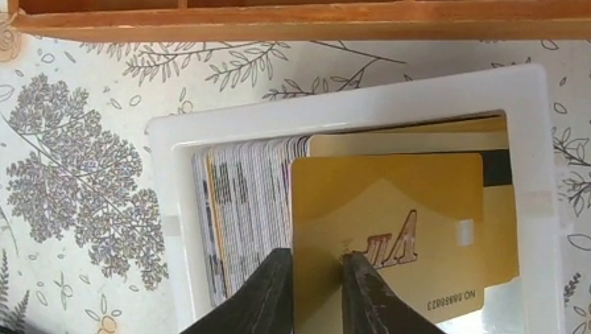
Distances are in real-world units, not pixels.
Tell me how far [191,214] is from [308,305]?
6.1cm

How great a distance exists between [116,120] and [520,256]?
0.211 metres

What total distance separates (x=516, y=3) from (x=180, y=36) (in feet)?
0.454

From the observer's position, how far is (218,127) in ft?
0.579

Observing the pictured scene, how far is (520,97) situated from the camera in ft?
0.460

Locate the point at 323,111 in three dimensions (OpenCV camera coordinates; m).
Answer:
(0.008, -0.016, 0.163)

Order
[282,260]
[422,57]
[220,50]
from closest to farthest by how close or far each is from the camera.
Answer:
1. [282,260]
2. [422,57]
3. [220,50]

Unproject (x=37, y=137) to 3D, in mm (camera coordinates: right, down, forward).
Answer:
(-138, -15, 312)

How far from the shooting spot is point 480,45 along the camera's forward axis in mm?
215

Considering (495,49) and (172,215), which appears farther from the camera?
(495,49)

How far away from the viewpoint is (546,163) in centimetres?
13.9

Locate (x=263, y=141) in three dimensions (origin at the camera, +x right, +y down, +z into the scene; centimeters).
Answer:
(-1.0, -0.8, 17.7)

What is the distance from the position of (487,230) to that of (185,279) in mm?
96

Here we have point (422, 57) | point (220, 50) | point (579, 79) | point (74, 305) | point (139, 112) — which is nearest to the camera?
point (579, 79)

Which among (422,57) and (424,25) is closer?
(424,25)

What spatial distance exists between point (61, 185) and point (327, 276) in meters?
0.213

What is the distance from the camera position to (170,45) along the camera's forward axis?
0.272 meters

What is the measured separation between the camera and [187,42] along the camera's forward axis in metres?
0.267

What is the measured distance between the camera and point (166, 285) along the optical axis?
28.7cm

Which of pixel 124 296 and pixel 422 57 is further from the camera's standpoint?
pixel 124 296

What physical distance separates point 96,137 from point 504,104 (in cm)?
21.7

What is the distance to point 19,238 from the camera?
325 millimetres

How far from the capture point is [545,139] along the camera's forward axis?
0.139m
